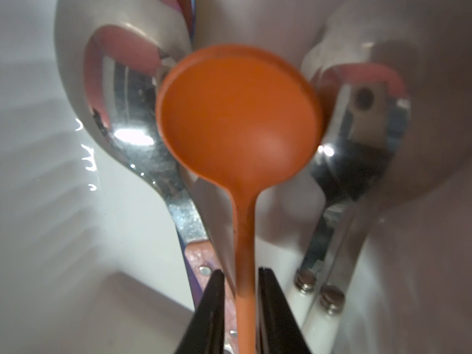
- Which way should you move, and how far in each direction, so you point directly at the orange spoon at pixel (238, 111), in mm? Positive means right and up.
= (-1, +67)
